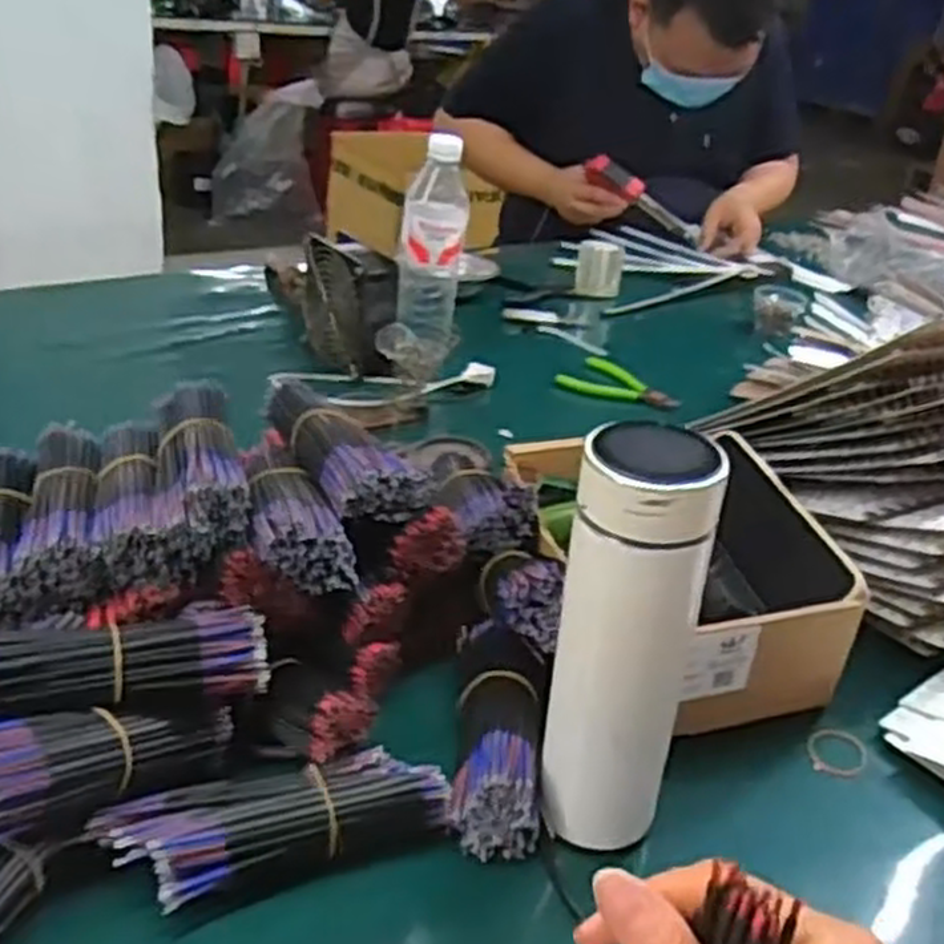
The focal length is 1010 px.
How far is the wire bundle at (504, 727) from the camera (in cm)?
57.5
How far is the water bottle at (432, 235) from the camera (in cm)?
102.9
